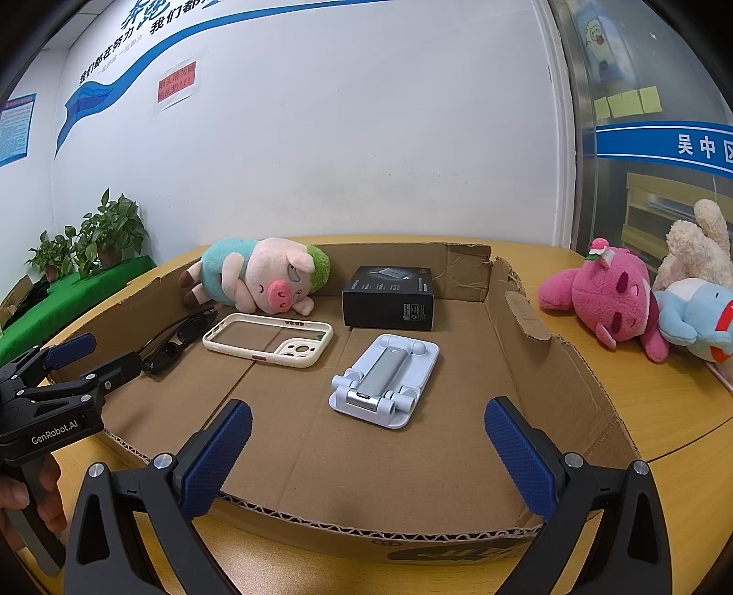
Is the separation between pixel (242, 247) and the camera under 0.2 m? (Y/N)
N
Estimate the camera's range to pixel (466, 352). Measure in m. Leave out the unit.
0.263
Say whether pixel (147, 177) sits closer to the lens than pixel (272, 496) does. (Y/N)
N
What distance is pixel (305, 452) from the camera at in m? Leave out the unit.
0.176
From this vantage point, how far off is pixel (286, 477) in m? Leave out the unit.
0.157
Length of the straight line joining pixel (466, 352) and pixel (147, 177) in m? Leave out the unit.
1.237
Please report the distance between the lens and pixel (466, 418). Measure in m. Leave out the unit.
0.193
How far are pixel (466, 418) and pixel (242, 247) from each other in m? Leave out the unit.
0.318
